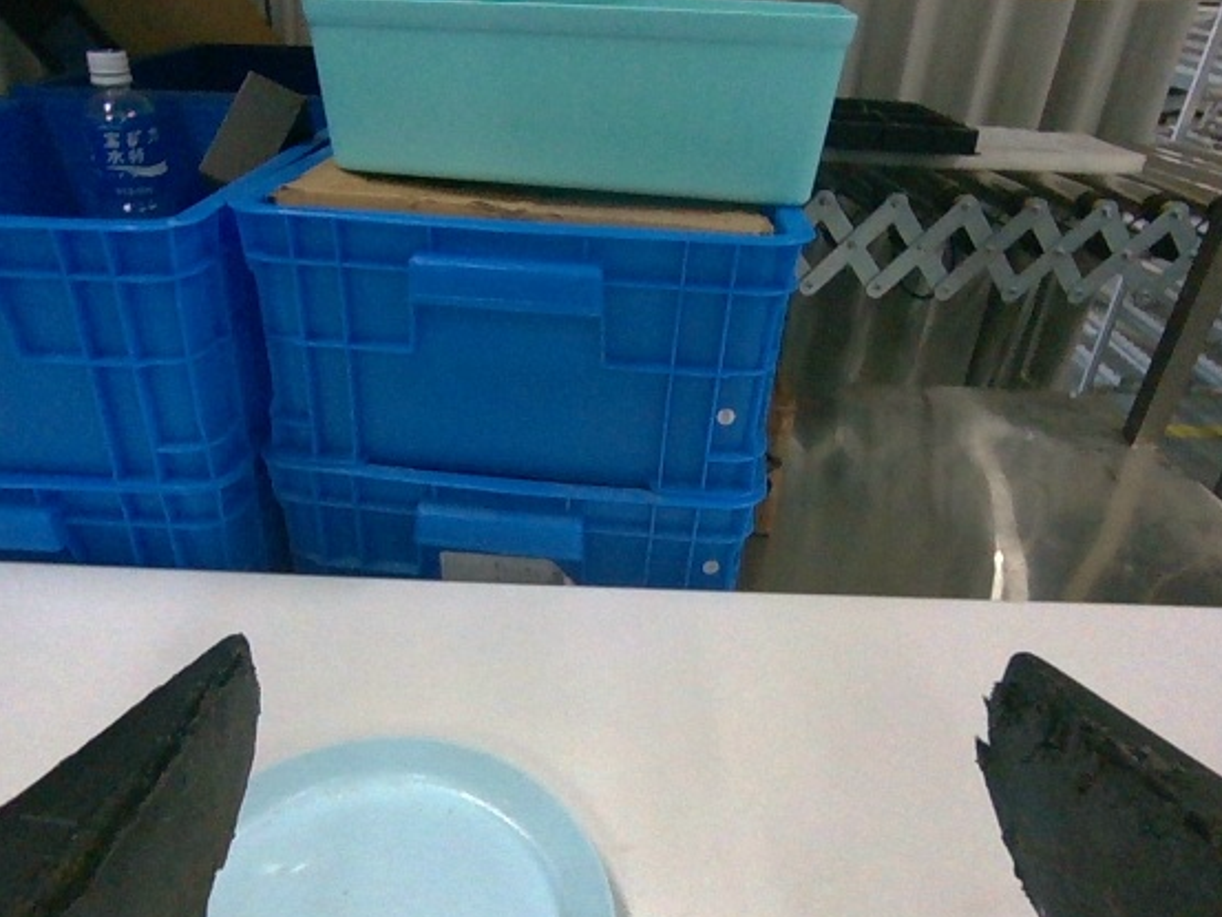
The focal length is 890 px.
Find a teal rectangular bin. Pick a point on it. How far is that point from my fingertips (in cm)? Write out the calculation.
Where the fingertips would meet: at (620, 673), depth ~ 10.1 cm
Teal rectangular bin: at (573, 89), depth ~ 50.2 cm
Forward = object depth - fingertip depth = 50.2 - 10.1 = 40.1 cm
Right of the fingertips ~ 0.9 cm
Down from the fingertips ~ -24.1 cm
Straight-line distance = sqrt(forward**2 + right**2 + down**2) = sqrt(40.1**2 + 0.9**2 + (-24.1)**2) = 46.8 cm
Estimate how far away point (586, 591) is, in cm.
53.2
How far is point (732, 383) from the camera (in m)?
0.504
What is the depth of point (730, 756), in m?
0.422
